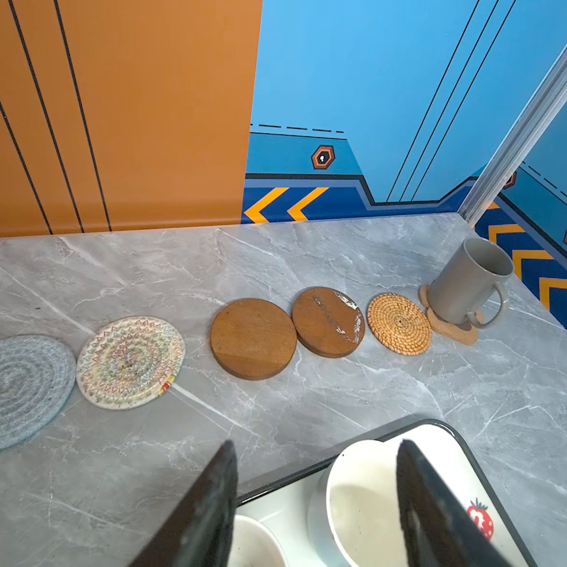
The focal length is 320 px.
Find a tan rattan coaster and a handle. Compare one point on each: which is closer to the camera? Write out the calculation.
Tan rattan coaster: pixel (397, 322), depth ≈ 49.8 cm
Handle: pixel (498, 286), depth ≈ 44.9 cm
Depths: 44.9 < 49.8
Closer: handle
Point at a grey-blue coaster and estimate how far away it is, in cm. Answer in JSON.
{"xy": [6, 392], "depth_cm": 30.5}
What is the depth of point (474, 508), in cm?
35.2
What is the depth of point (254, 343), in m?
0.40
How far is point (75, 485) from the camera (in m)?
0.28
